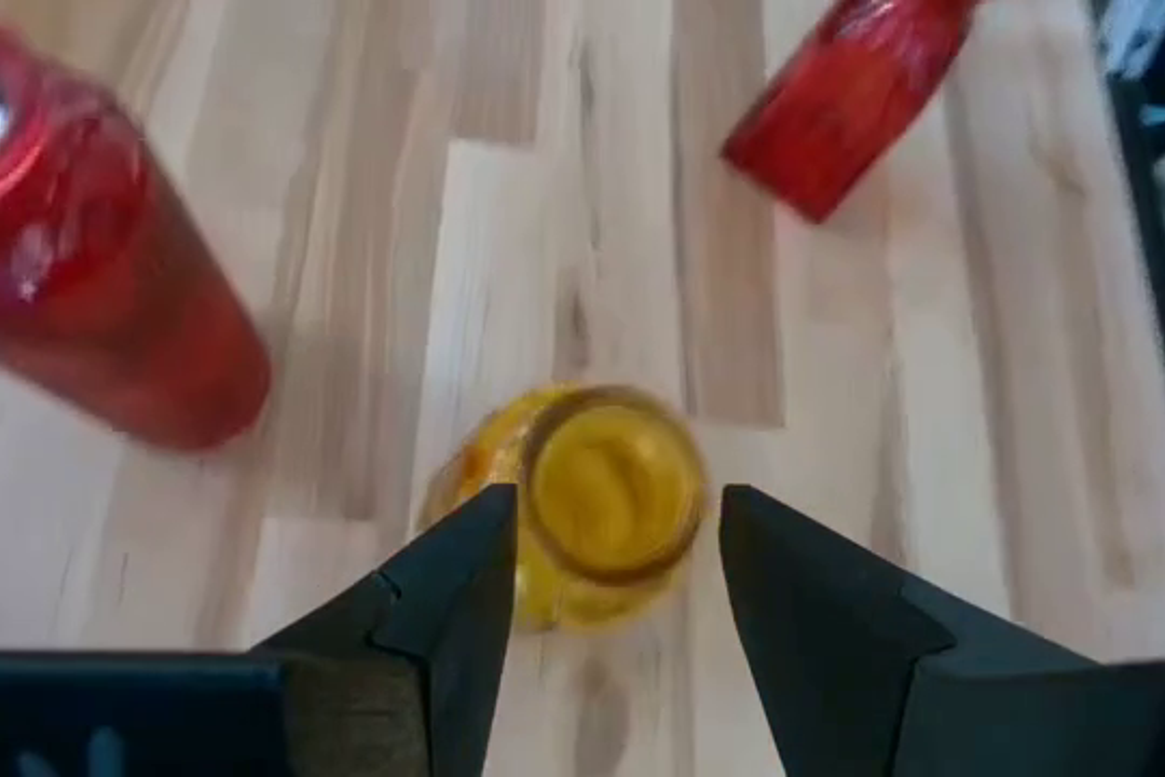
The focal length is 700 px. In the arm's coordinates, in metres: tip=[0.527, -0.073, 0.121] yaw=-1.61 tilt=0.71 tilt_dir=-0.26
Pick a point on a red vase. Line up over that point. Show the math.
Red vase: at (39, 255)
Going straight down, the gripper lands at: (604, 531)
Gap right in the picture ≈ -0.093 m
Gap up in the picture ≈ 0.037 m
Picture right, in the arm's axes = (cos(yaw), sin(yaw)) = (cos(-1.61), sin(-1.61)) = (-0.039, -0.999)
Picture up, in the arm's axes = (-sin(yaw), cos(yaw)) = (0.999, -0.039)
Move = gap right · picture right + gap up · picture up = -0.093 · (-0.039, -0.999) + 0.037 · (0.999, -0.039) = (0.041, 0.091) m
Target = tip + move = (0.527, -0.073) + (0.041, 0.091) = (0.568, 0.018) m
Length of the move = √(0.041² + 0.091²) = 0.100 m
Lined up before the move (within 0.02 m)? 0.100 ≥ 0.02, so no
